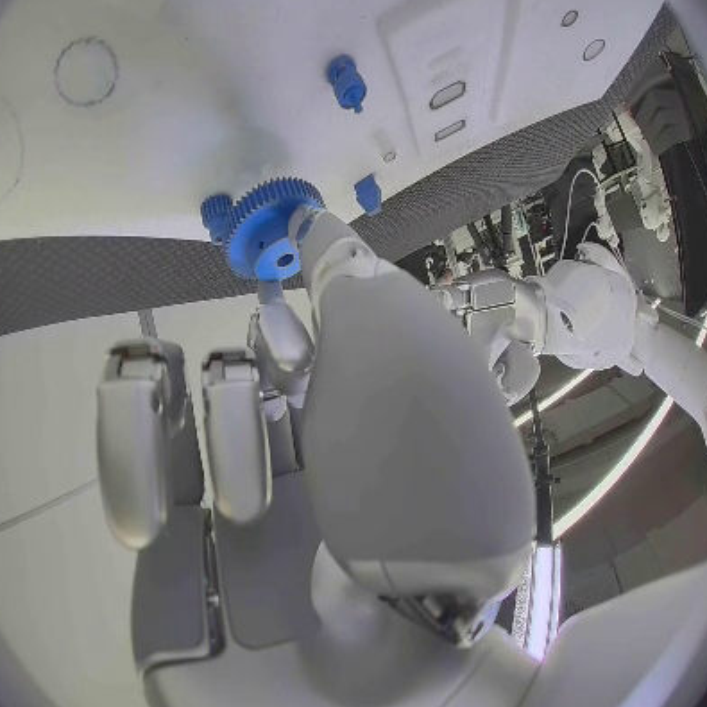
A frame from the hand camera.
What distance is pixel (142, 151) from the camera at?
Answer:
6.7 centimetres
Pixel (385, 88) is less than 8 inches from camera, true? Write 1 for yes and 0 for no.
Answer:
1
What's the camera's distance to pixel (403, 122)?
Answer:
12.9 centimetres
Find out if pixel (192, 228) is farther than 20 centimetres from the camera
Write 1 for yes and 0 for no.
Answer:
0
